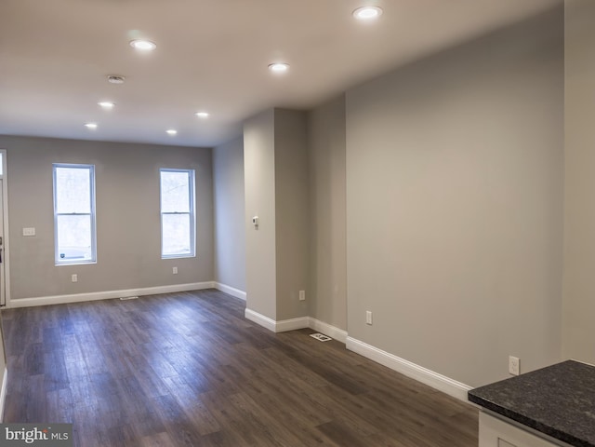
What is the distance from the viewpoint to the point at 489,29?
275cm

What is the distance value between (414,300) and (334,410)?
3.59 ft

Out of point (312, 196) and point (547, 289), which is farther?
point (312, 196)

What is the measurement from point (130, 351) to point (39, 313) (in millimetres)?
2567

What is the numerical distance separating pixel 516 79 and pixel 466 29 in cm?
46

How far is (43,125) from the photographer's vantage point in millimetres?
5527

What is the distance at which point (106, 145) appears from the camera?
6.88m

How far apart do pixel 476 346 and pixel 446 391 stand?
47 cm

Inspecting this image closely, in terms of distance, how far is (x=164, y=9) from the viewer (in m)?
2.42

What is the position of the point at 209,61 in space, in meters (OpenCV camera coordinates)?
(-0.69, -1.26, 3.29)

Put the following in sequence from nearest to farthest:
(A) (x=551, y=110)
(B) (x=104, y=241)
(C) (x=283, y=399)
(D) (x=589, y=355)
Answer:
(D) (x=589, y=355) → (A) (x=551, y=110) → (C) (x=283, y=399) → (B) (x=104, y=241)

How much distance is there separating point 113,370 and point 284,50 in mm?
3066

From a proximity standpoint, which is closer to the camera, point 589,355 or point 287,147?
point 589,355

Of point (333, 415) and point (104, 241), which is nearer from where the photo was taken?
point (333, 415)

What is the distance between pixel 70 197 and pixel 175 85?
392 centimetres

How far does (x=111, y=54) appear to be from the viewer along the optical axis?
10.2 ft

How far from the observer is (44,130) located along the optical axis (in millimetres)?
5914

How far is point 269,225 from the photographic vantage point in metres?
4.93

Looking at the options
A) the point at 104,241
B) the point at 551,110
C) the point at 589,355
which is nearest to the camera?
the point at 589,355

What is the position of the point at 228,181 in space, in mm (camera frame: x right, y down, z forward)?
(-1163, -710, 7070)

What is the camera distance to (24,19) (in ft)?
8.31

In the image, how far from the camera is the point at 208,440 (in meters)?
2.57

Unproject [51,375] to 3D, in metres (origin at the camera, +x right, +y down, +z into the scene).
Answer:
(-2.12, 1.31, 3.63)
